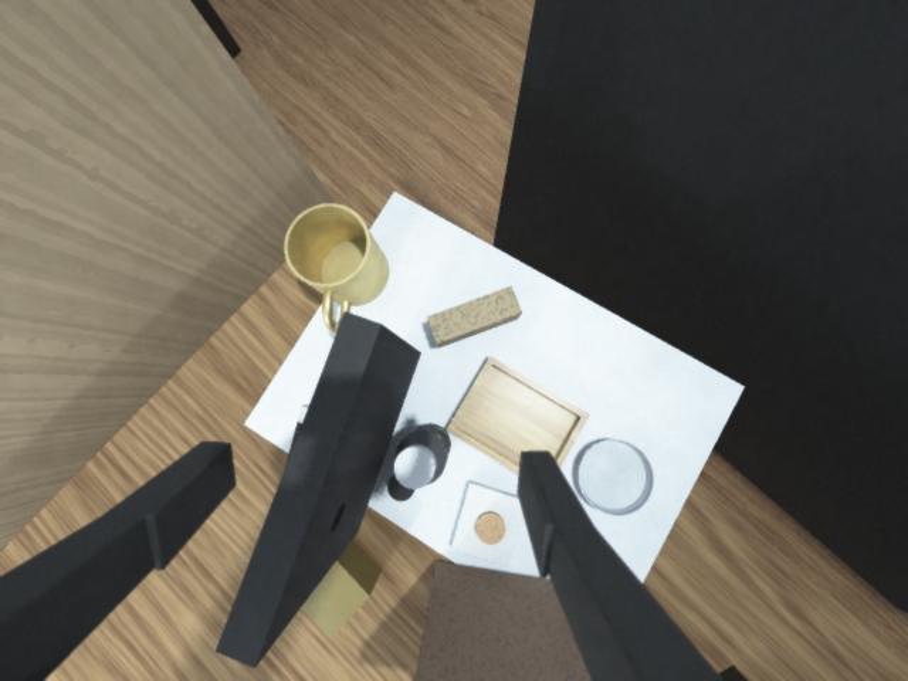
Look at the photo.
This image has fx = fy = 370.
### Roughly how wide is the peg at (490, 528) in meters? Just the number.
0.029

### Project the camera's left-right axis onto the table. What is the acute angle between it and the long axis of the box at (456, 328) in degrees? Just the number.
20

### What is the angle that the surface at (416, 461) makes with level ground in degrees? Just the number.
0

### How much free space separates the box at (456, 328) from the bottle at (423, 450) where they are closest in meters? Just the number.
0.079

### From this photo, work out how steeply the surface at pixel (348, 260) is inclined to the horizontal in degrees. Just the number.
0

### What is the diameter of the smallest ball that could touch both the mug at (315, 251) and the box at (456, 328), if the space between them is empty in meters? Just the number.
0.063

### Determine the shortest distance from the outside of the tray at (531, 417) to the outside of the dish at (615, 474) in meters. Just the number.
0.014

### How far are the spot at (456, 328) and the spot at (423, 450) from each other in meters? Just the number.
0.130

